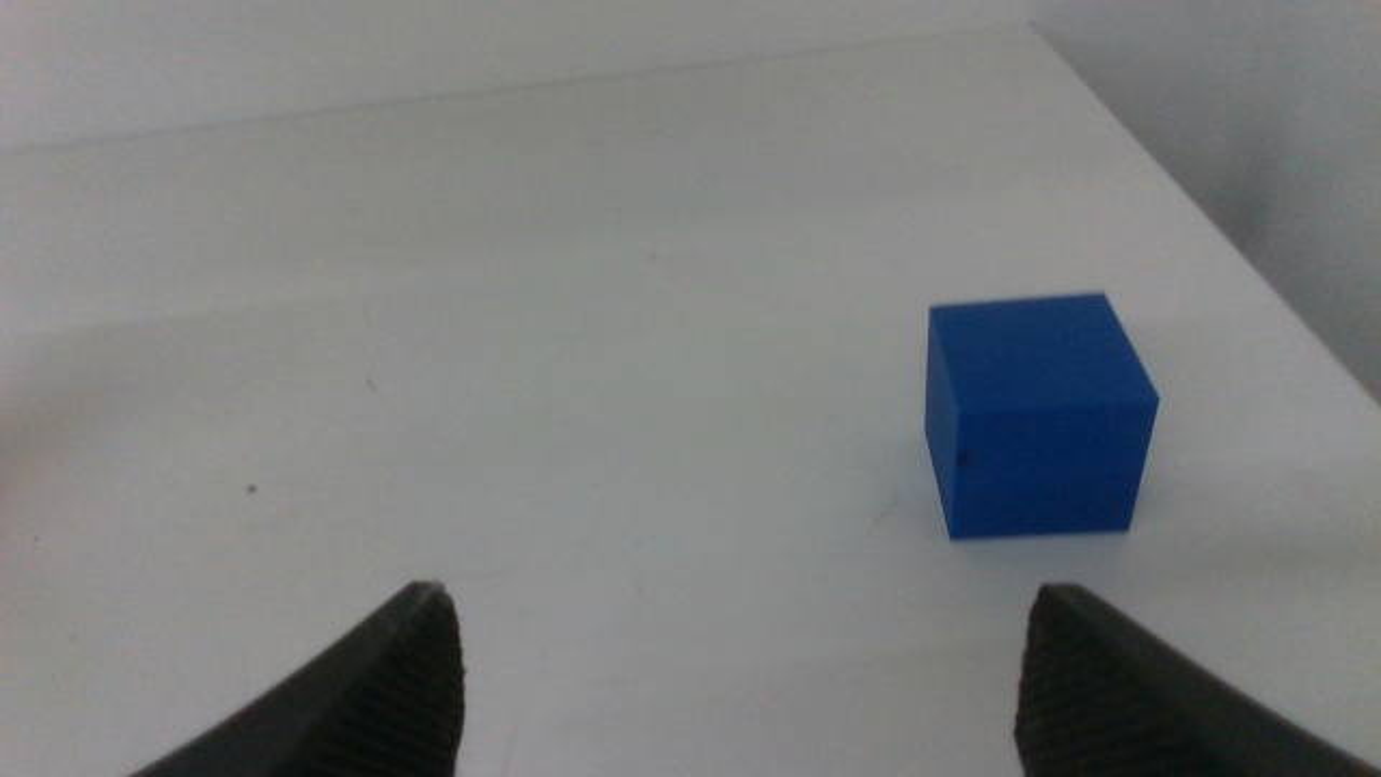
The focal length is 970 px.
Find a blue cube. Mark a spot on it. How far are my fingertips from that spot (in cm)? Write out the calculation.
Where the fingertips would meet: at (745, 646), depth ≈ 11.9 cm
Blue cube: at (1038, 415), depth ≈ 25.7 cm
Forward = object depth - fingertip depth = 25.7 - 11.9 = 13.8 cm
Right of the fingertips ≈ 8.5 cm
Down from the fingertips ≈ -2.4 cm
Straight-line distance = sqrt(forward^2 + right^2 + down^2) = sqrt(13.8^2 + 8.5^2 + (-2.4)^2) = 16.4 cm
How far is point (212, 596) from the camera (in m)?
0.305
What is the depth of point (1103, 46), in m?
0.604
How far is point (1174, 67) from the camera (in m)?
0.613
